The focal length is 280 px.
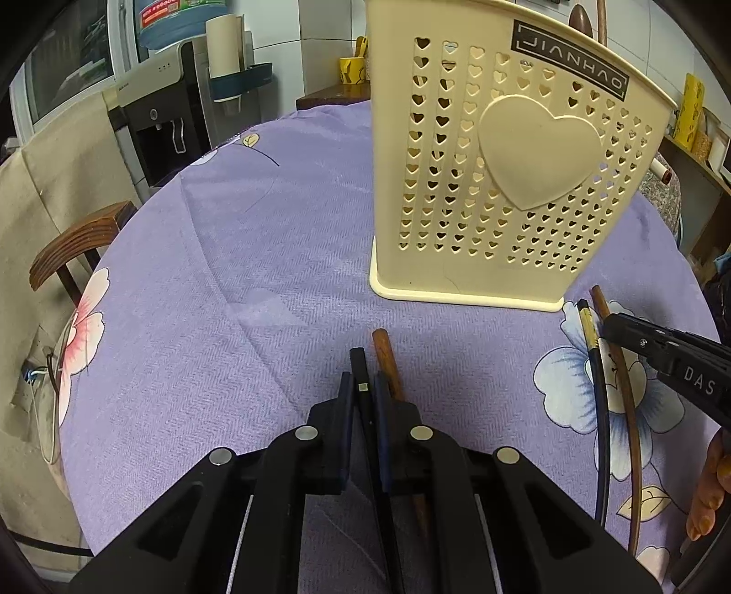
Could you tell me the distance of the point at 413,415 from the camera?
0.090m

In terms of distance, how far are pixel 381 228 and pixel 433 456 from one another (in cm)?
10.0

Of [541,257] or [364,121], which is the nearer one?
[541,257]

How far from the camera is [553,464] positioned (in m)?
0.099

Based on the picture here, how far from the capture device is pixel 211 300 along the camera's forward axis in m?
0.161

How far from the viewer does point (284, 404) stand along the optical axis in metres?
0.124

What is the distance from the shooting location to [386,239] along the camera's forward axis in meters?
0.133

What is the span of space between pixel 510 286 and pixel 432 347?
0.193 feet

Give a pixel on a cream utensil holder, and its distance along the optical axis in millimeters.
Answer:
(499,173), 92 millimeters

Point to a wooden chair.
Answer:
(78, 242)

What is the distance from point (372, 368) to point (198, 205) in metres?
0.234

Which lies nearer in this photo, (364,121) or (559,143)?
(559,143)

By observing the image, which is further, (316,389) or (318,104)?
(318,104)

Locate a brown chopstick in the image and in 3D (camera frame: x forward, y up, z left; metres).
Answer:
(388, 362), at (0.135, -0.027, -0.011)

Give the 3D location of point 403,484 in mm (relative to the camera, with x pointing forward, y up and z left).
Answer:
(64, -47, -10)

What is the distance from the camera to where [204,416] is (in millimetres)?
117

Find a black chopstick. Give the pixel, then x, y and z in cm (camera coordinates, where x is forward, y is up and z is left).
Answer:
(361, 375), at (12.8, -3.2, 0.2)

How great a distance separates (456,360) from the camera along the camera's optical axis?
138 mm

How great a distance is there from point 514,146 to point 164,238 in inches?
10.63

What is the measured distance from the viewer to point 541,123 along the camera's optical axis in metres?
0.070

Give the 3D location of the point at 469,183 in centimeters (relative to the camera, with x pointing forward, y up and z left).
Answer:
(10.0, 5.0, -4.2)
